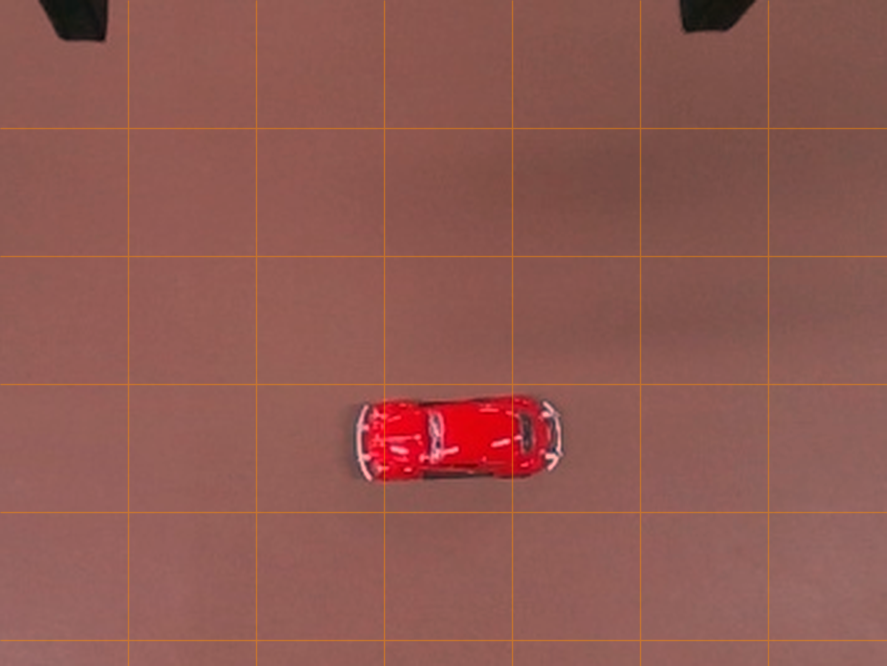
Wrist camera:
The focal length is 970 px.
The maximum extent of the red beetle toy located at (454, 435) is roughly 12 cm.
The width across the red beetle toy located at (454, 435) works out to 4 cm.
